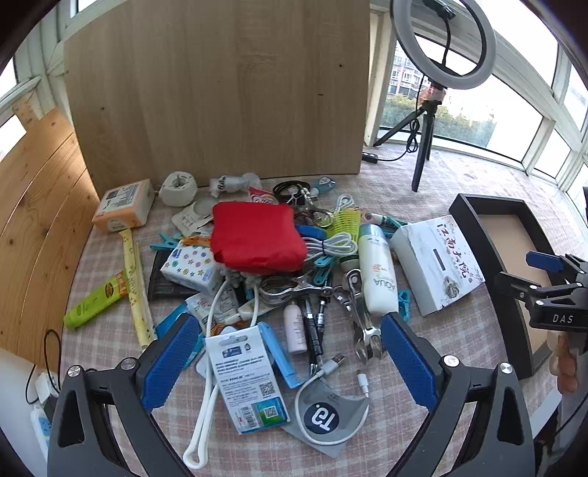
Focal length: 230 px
- If the arm slides the lotion bottle at <378, 277> to the right in the image, does that move it toward or away from the red pouch?
A. away from B. toward
- A. away from
- Spin the picture half a turn in its own plane. Which side of the lotion bottle at <378, 277> is the red pouch on then, left or right?
A. left B. right
- B. right
